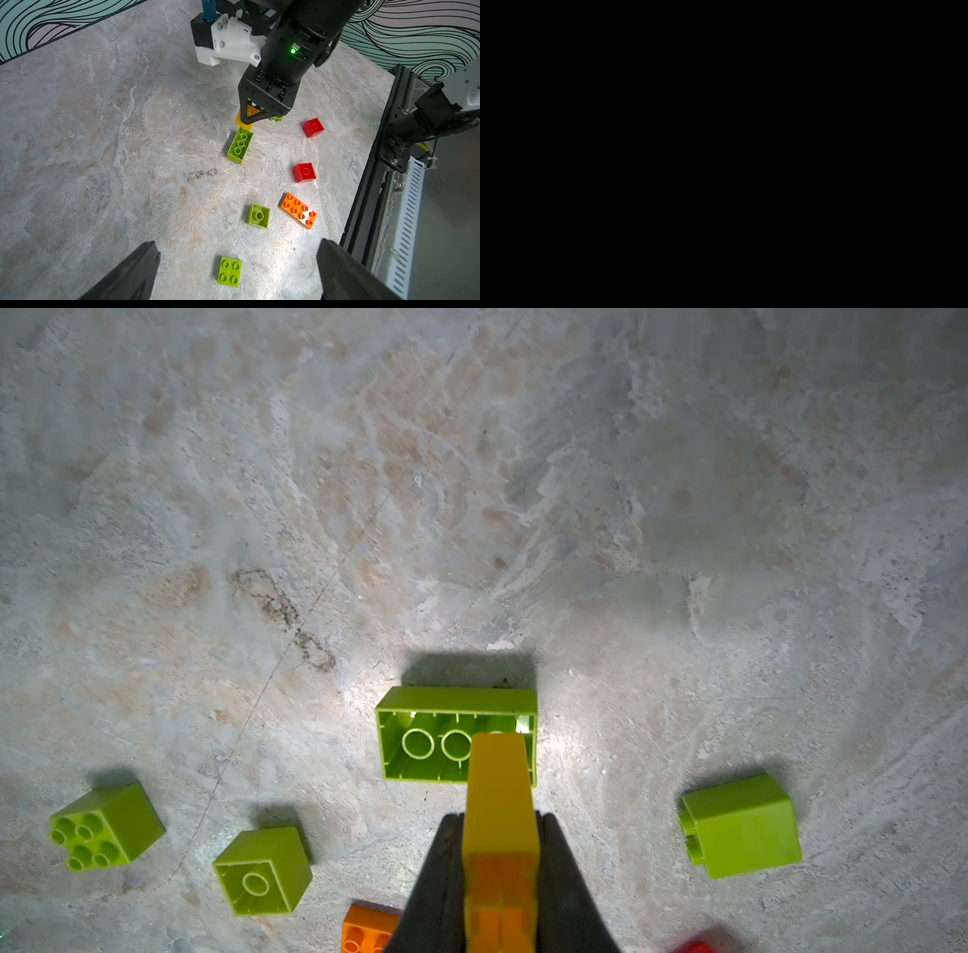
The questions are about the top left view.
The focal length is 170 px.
the studs-up green brick at (x=229, y=272) distance (gripper tips) (centimeters) ... 20.1
